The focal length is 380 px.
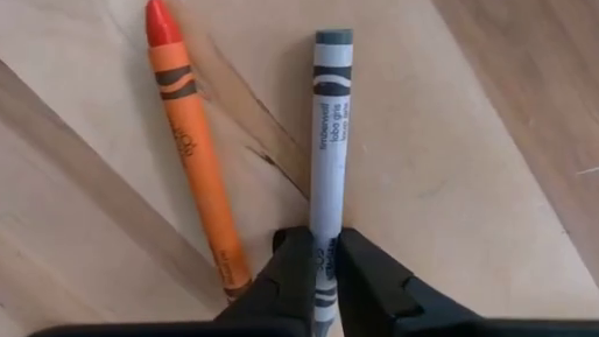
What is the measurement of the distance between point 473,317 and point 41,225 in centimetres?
9.8

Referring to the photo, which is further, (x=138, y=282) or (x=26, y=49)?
(x=138, y=282)

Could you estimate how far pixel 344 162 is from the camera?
0.085 meters

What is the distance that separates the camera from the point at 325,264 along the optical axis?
0.308ft

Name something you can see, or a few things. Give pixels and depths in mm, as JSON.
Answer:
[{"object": "orange crayon", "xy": [191, 144], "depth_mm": 82}, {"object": "grey crayon", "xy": [329, 155], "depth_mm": 81}]

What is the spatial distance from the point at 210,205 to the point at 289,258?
22mm

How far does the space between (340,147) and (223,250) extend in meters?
0.038

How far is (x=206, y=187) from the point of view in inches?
3.37

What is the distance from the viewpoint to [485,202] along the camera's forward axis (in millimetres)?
89

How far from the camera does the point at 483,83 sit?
0.079 m

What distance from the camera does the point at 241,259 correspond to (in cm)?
9.5

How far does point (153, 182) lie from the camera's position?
0.087 meters

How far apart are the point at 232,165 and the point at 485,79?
0.188ft

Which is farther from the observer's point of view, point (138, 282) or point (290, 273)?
point (138, 282)

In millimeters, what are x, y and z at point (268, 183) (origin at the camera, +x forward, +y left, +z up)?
(88, 7, -4)

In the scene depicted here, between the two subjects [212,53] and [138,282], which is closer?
[212,53]

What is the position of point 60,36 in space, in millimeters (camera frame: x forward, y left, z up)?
(75, 48, 26)

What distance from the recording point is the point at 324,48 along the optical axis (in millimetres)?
75
